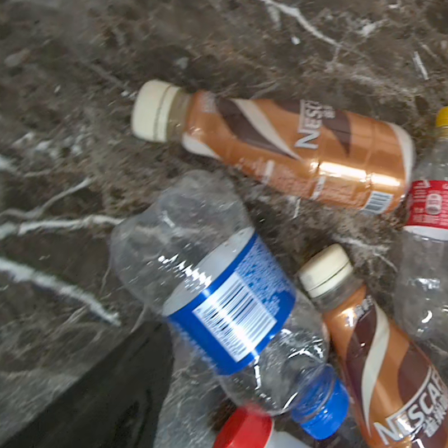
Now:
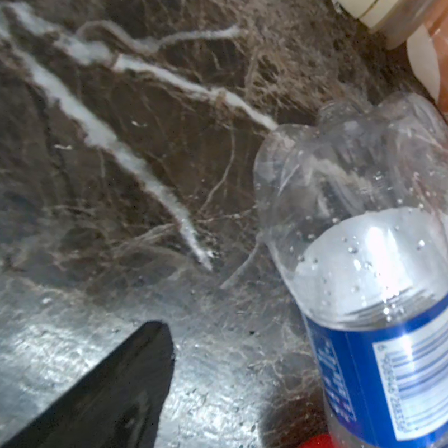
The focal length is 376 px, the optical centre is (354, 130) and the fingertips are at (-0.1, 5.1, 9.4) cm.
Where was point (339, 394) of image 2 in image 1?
[200, 353]
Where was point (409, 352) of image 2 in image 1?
[216, 305]
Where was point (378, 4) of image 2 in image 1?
[157, 131]
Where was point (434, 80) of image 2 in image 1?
[213, 154]
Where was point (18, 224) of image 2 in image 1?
out of view
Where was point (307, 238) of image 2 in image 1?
[145, 275]
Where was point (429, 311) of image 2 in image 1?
[218, 279]
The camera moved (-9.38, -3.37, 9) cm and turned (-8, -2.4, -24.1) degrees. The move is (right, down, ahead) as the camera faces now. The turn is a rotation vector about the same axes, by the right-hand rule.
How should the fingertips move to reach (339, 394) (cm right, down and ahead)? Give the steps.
In image 1: (200, 353)
Lens distortion: small
With the camera's turn undone = (200, 353) rotated by (8, 2.4, 24.1) degrees = (165, 214)
Disparity in y = 214 - 394 = -180 px
Pixels from centre = 214 - 130 = 84 px
Depth = (focal length * move down - pixels from centre * move ahead) / disparity = (376 * (-3.37) - 84 * 9) / (-180) = (-1267.12 - 756) / (-180) = -2023.12 / (-180) = 11.2 cm
Right of the camera ~ -0.5 cm
Down from the camera ~ 7.3 cm
From the fingertips = (right, down, depth) - fingertips = (-0.5, 7.3, 11.2) - (-0.1, 5.1, 9.4) = (-0.4, 2.2, 1.8) cm
Would the fingertips close on that exact spot? no
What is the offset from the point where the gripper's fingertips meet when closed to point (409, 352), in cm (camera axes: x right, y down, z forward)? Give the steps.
In image 1: (216, 305)
Lens distortion: small
With the camera's turn undone = (216, 305) rotated by (8, 2.4, 24.1) degrees = (193, 181)
Disparity in x = 193 - 409 = -216 px
Pixels from centre = 193 - 354 = -161 px
Depth = (focal length * move right - pixels from centre * move ahead) / disparity = (376 * (-9.38) - (-161) * 9) / (-216) = (-3526.88 - (-1449)) / (-216) = -2077.88 / (-216) = 9.6 cm
Right of the camera ~ 1.4 cm
Down from the camera ~ 5.3 cm
From the fingertips = (right, down, depth) - fingertips = (1.4, 5.3, 9.6) - (-0.1, 5.1, 9.4) = (1.5, 0.2, 0.2) cm
Would the fingertips close on that exact spot? yes
